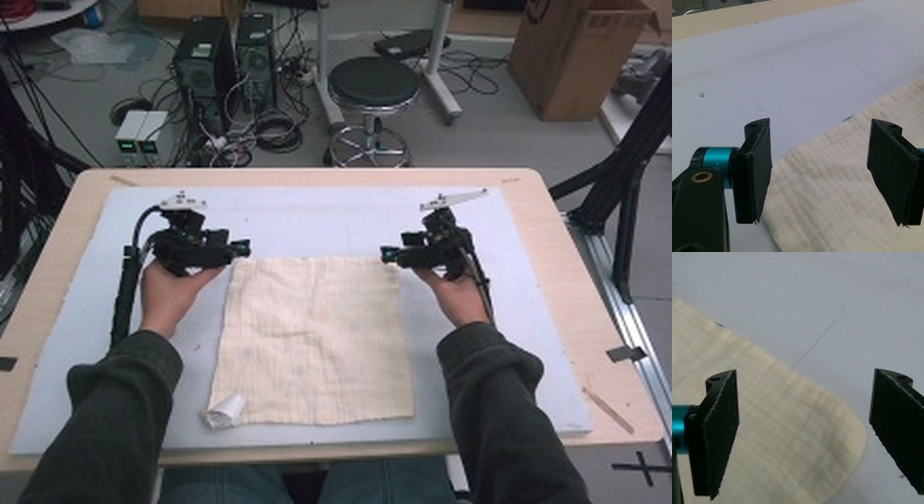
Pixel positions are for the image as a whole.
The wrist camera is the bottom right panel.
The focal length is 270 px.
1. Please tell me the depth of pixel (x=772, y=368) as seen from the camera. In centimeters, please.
roughly 21.2cm
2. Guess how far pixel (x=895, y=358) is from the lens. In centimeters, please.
roughly 20.3cm
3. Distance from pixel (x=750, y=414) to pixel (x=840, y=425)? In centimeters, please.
roughly 6.4cm
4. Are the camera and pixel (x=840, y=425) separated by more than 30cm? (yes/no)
no
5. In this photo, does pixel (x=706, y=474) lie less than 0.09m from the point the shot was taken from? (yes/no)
yes
